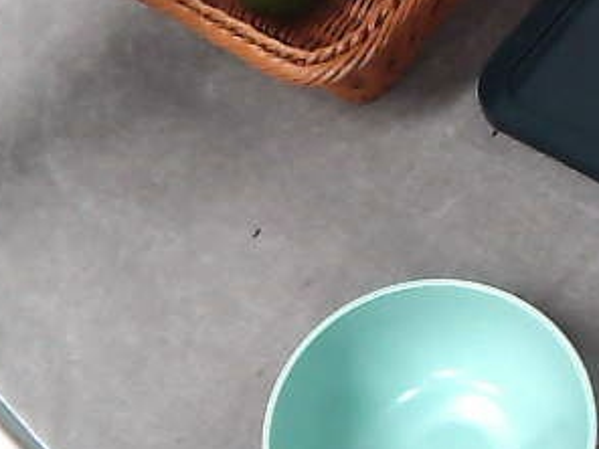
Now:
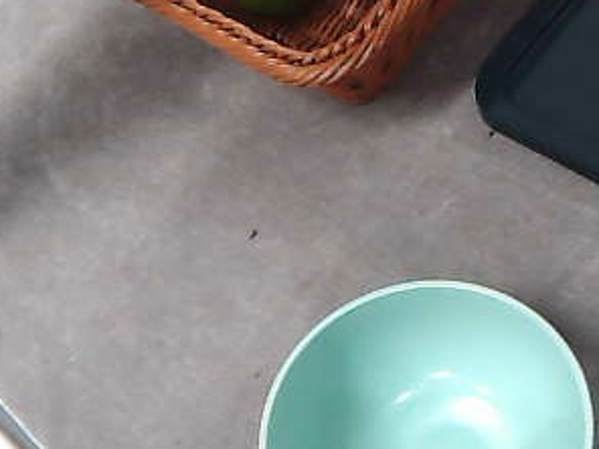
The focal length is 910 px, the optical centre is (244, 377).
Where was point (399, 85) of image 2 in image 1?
[402, 85]
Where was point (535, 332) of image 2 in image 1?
[539, 332]
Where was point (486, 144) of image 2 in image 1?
[489, 144]
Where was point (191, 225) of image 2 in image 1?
[193, 224]
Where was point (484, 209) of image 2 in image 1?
[487, 208]
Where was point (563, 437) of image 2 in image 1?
[566, 436]
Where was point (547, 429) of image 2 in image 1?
[550, 428]
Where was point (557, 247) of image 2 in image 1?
[560, 247]
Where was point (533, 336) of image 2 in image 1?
[536, 335]
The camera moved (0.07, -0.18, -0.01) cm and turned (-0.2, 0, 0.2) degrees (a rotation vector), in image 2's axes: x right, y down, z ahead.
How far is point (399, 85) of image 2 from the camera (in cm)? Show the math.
Match in image 1: (402, 85)
Lens distortion: small
With the camera's turn undone = (402, 85) rotated by (0.2, 0, -0.2) degrees = (401, 81)
Parallax in y = 81 - 85 = -4 px, too small to triangulate
Estimated depth: about 45.5 cm
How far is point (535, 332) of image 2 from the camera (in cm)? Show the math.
Match in image 1: (539, 332)
Lens distortion: small
With the camera's turn undone = (539, 332) rotated by (0.2, 0, -0.2) degrees = (539, 328)
Parallax in x = 539 - 535 = 4 px, too small to triangulate
Estimated depth: about 32.8 cm
